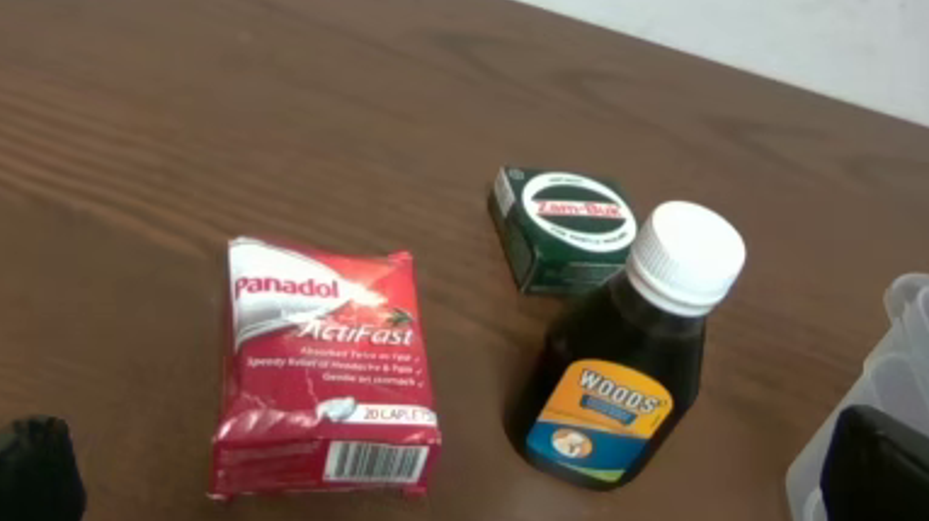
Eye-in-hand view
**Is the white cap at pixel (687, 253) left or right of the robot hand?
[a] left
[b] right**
[b]

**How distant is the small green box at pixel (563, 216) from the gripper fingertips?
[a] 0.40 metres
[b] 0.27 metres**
[b]

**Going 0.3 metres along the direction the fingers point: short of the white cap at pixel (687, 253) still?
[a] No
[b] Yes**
[a]

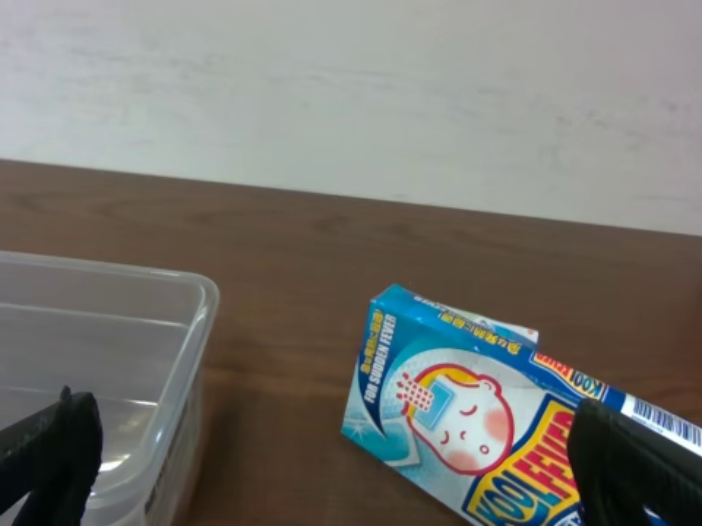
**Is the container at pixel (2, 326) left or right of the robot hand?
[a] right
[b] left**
[b]

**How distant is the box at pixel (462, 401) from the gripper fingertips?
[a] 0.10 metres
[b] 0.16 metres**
[b]

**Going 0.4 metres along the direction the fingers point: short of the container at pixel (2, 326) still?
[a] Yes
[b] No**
[b]

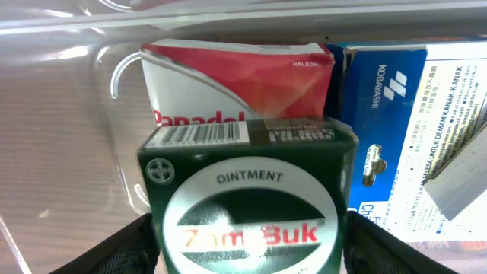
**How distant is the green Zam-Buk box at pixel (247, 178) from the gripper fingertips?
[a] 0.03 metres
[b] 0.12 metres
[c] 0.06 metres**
[a]

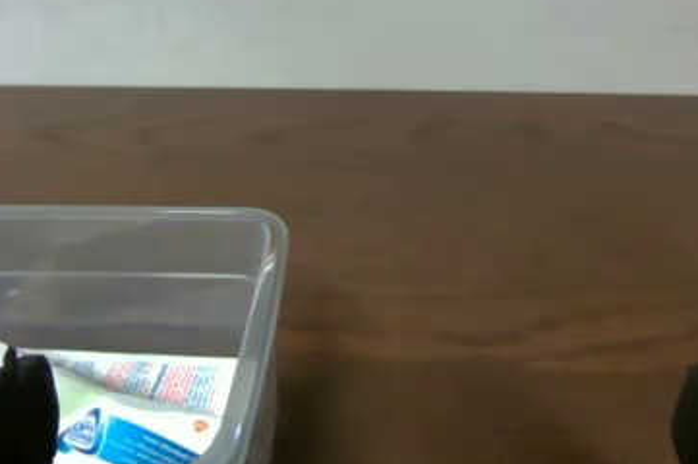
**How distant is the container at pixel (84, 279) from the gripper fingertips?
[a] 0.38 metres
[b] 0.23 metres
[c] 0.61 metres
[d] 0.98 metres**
[b]

